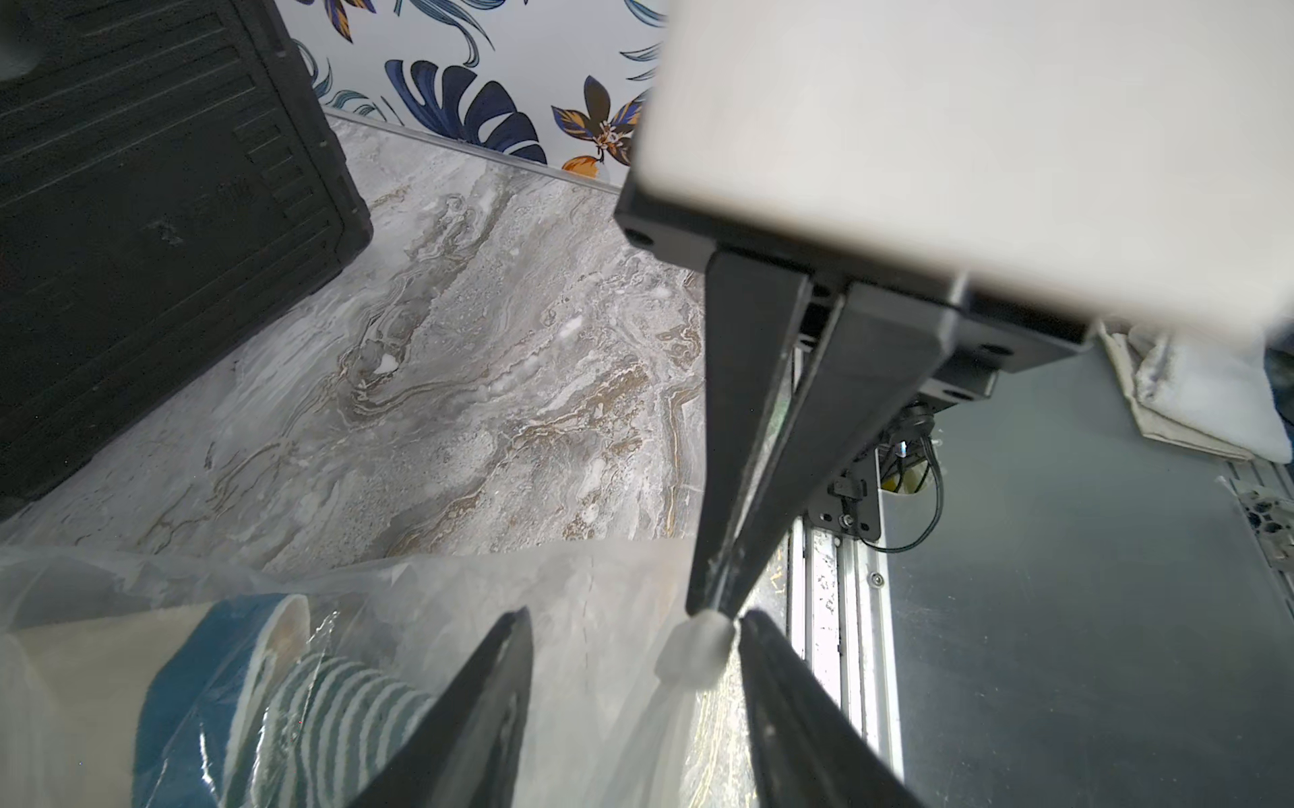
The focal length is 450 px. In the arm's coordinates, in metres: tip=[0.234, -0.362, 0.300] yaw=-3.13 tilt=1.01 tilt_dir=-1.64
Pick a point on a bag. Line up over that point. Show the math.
Bag: at (693, 649)
Where the gripper would land: (588, 664)
Offset right in the picture ≈ 0.013 m
Offset up in the picture ≈ -0.001 m
Picture right, in the arm's axes = (cos(yaw), sin(yaw)) = (cos(-3.13), sin(-3.13)) = (-1.000, -0.012)
Picture up, in the arm's axes = (-sin(yaw), cos(yaw)) = (0.012, -1.000)
Move = offset right × picture right + offset up × picture up = 0.013 × (-1.000, -0.012) + (-0.001) × (0.012, -1.000) = (-0.013, 0.001) m
Goal = tip + move = (0.234, -0.362) + (-0.013, 0.001) = (0.221, -0.361) m
Length of the move = √((-0.013)² + 0.001²) = 0.013 m
Lined up to begin with (within 0.02 m)? 0.013 < 0.02, so yes
